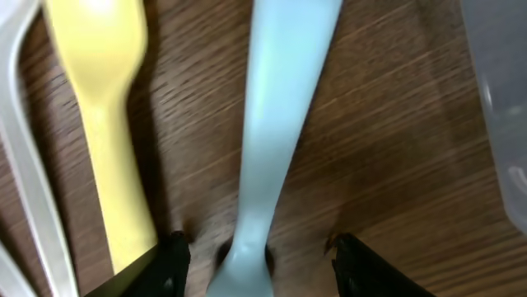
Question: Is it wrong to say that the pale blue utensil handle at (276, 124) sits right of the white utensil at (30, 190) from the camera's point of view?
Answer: No.

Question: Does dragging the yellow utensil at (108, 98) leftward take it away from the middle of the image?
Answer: Yes.

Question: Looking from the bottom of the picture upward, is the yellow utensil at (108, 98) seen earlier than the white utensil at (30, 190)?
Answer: No.

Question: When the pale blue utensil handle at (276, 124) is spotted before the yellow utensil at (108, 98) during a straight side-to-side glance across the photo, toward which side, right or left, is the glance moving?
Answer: Left.

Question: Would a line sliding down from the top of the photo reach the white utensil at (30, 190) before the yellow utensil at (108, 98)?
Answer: No.

